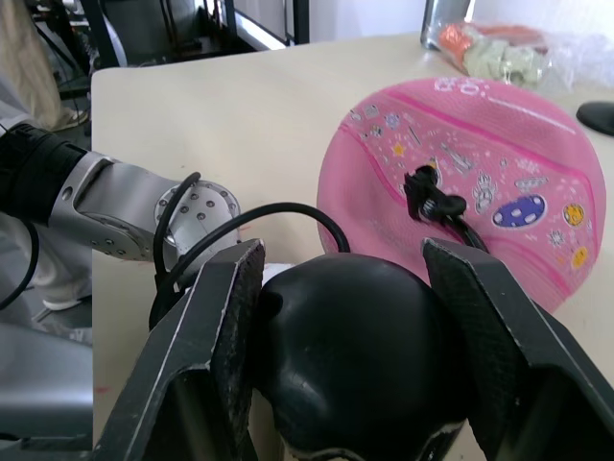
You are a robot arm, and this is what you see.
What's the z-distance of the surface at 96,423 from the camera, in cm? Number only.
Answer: 23.8
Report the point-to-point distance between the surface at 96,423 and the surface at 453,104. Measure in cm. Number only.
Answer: 29.9
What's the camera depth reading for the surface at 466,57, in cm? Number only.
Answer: 60.2
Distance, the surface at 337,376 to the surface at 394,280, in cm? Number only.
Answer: 2.6
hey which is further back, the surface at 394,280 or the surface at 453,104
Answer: surface at 453,104
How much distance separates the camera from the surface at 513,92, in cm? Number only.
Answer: 21.7
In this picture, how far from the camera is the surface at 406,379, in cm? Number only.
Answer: 6.5
